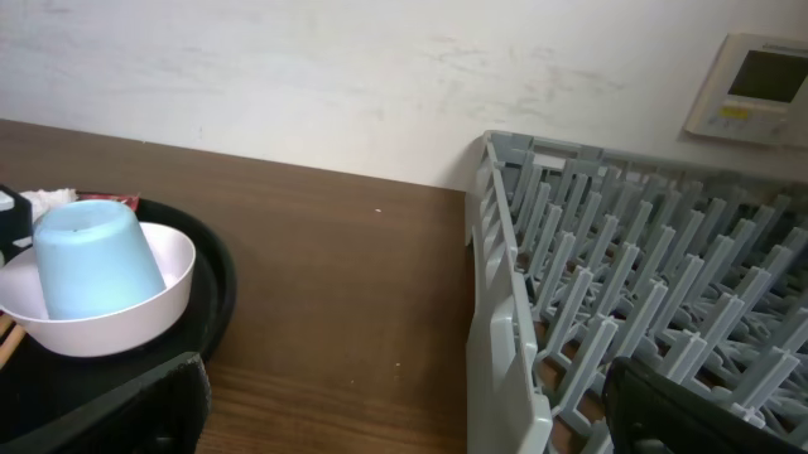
Input: Should a rope on the white bowl located at [96, 336] be pulled rightwards to centre it in the frame?
Output: Yes
Input: Is the strip of image to the left of the cup narrower than the strip to its right?
Output: Yes
Input: Suppose the photo fades out column by column, beginning on the left. Is the cup gone before the middle of the picture?
Output: Yes
